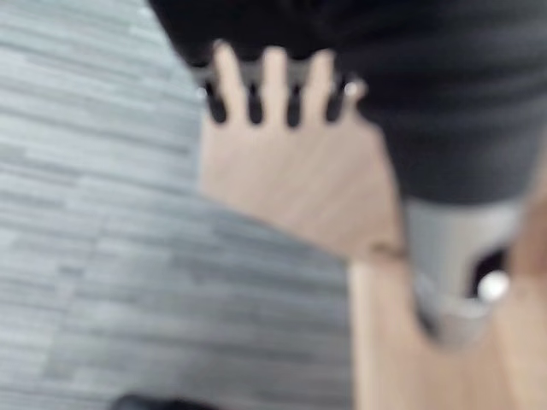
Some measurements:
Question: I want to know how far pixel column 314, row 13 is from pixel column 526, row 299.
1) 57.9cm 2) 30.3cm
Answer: 1)

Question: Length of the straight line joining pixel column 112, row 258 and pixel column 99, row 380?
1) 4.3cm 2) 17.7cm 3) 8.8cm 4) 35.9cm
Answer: 2)

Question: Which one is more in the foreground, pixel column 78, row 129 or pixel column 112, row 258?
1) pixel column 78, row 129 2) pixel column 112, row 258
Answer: 2)

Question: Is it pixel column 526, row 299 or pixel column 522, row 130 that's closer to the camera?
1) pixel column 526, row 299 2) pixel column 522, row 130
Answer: 2)

